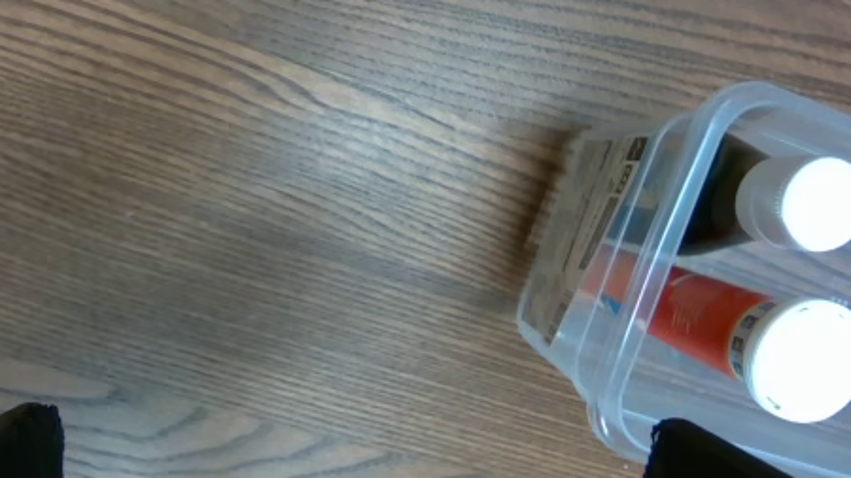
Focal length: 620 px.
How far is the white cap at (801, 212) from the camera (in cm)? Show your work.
Physical size ≈ 2.8 cm
Edge pixels: (801, 157), (801, 248)
Size in pixels = 248 - 157 = 91 px
Distance = focal length × physical size / size in pixels = 620 × 2.8 / 91 = 19.1 cm
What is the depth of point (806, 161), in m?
0.185
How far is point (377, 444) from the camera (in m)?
0.297
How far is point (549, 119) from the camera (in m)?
0.289
